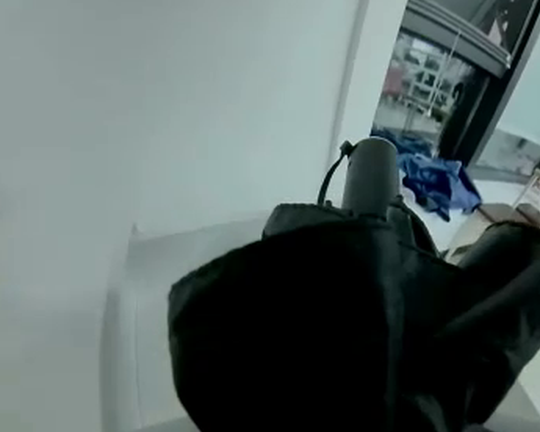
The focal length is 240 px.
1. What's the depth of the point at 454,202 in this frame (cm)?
About 82.1 centimetres from the camera.
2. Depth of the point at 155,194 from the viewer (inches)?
The depth is 23.2 inches.
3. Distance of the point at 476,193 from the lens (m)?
Approximately 0.926 metres.
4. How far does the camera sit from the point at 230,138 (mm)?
562 millimetres, roughly.
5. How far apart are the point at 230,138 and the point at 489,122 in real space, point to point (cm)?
It comes to 131.6 centimetres.
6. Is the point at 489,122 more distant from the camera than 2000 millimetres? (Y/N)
N.
